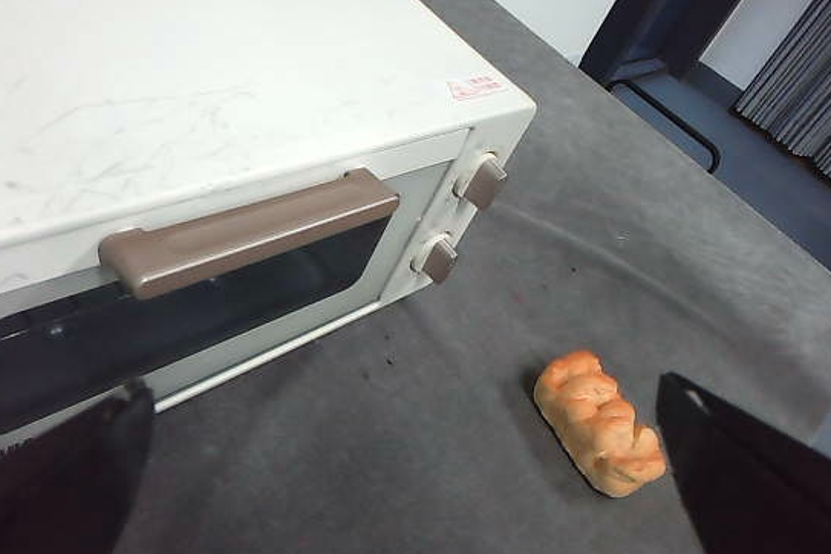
What is the distance that the fingertips are from the bread at [599, 421]?
approximately 402 millimeters
